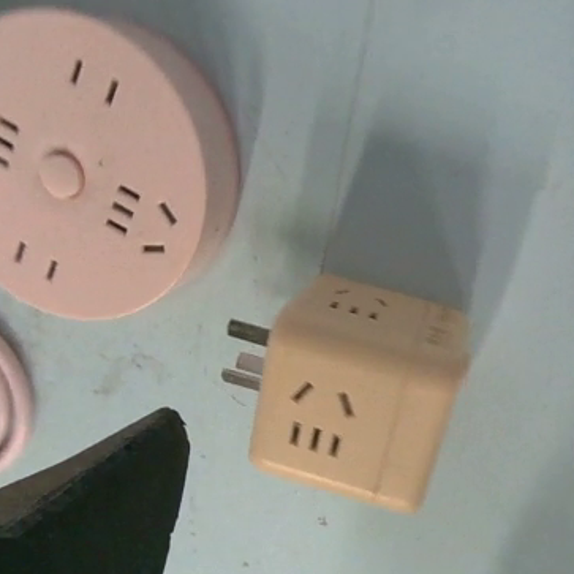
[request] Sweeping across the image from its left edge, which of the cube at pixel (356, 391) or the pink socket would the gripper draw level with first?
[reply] the pink socket
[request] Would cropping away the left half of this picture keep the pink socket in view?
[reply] no
